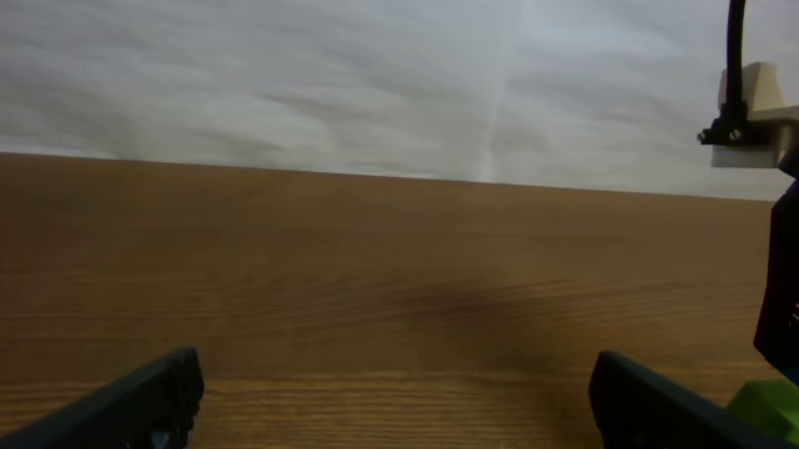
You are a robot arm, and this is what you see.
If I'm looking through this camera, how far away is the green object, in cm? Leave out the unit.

20.8

